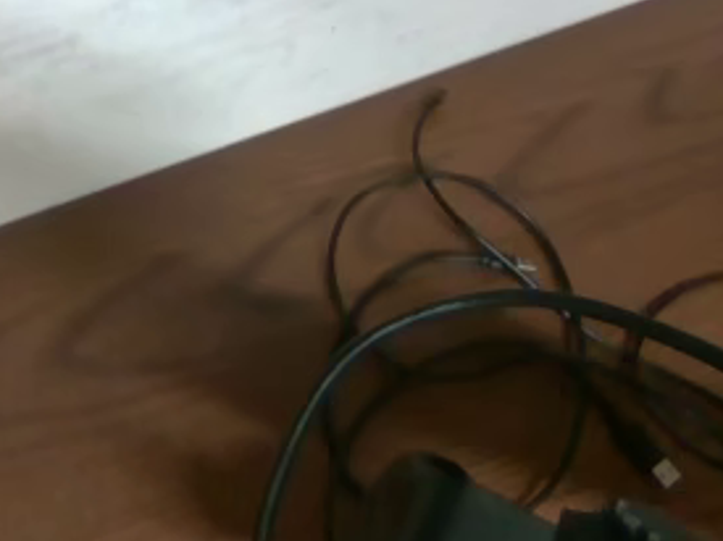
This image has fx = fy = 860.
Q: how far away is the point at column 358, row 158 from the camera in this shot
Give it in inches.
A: It's 23 inches away.
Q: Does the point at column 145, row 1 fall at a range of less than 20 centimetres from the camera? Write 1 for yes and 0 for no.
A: 0
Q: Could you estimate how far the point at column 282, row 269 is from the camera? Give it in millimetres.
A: Roughly 548 millimetres from the viewpoint.
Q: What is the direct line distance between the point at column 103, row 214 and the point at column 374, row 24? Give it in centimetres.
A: Straight line: 22 centimetres.
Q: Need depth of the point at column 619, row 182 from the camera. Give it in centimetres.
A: About 61 centimetres from the camera.
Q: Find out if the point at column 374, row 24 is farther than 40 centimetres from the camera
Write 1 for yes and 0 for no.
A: 1
